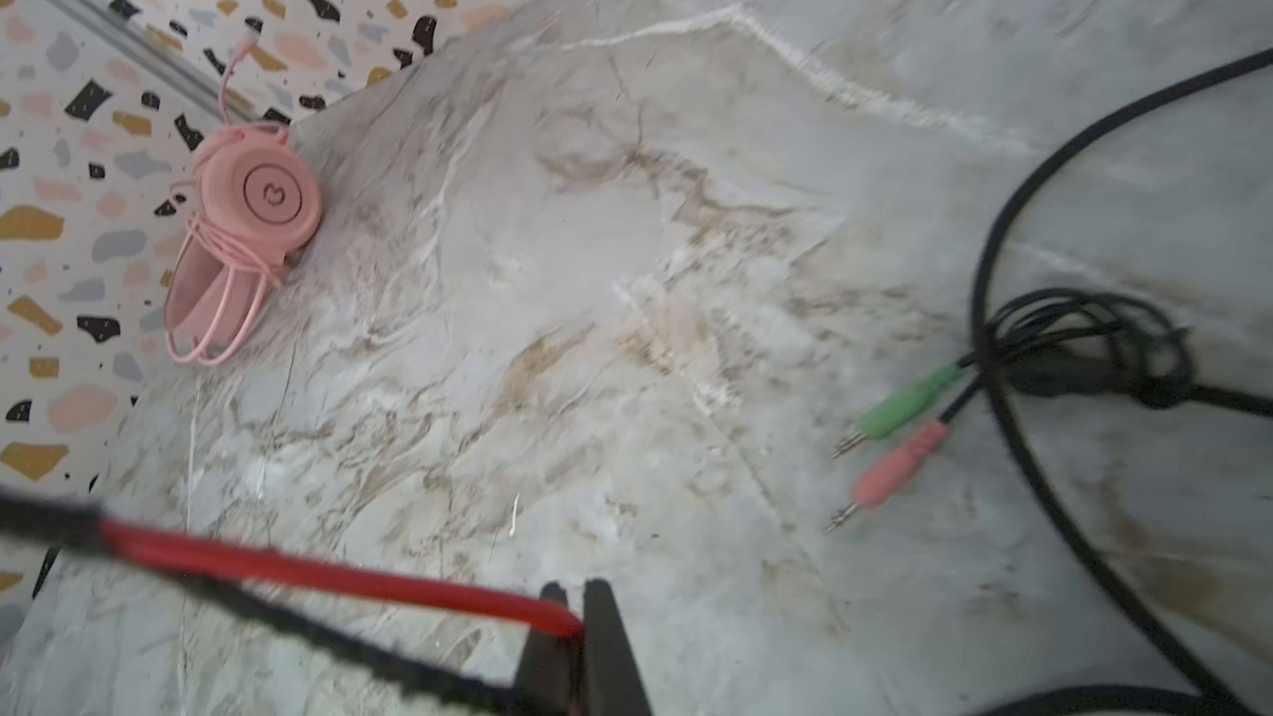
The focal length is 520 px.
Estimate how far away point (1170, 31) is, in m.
0.18
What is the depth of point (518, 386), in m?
0.28
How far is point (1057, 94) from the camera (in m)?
0.19
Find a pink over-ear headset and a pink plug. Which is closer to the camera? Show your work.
Pink over-ear headset: at (251, 188), depth: about 46.4 cm
Pink plug: at (897, 466), depth: about 16.7 cm
Comparison: 16.7 < 46.4
Answer: pink plug
